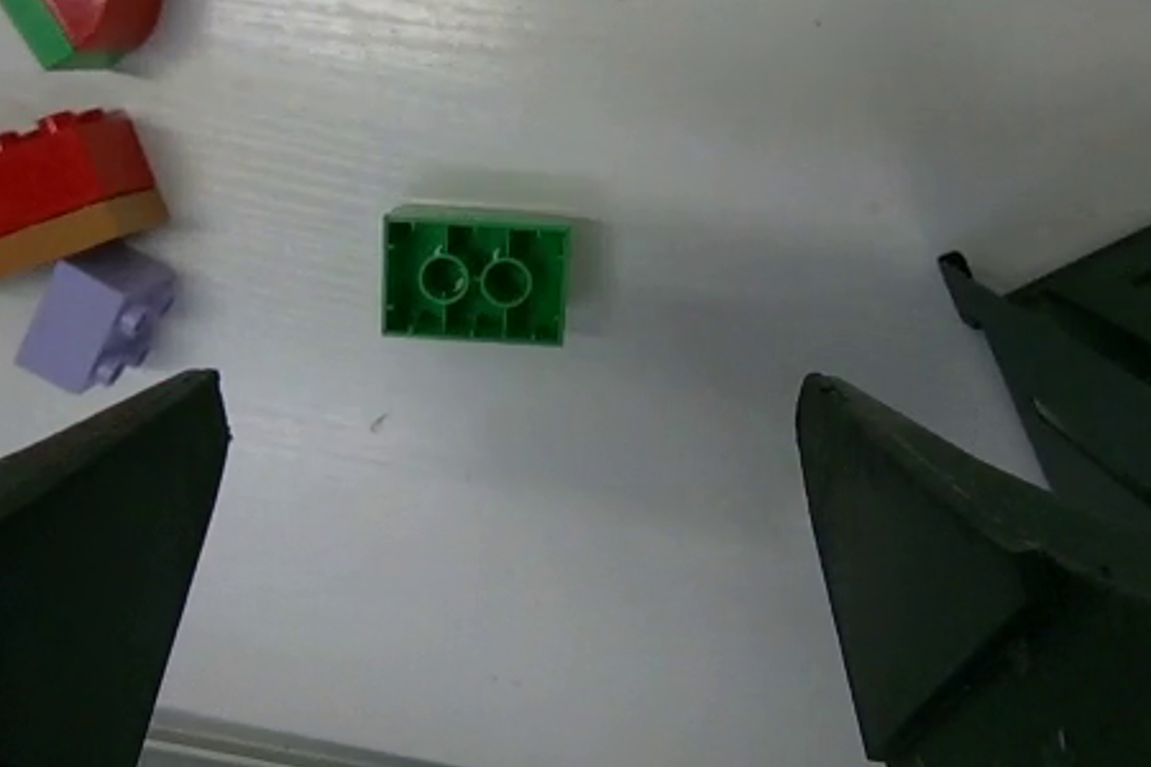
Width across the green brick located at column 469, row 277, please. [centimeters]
4.7 cm
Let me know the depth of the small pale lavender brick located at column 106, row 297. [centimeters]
25.3 cm
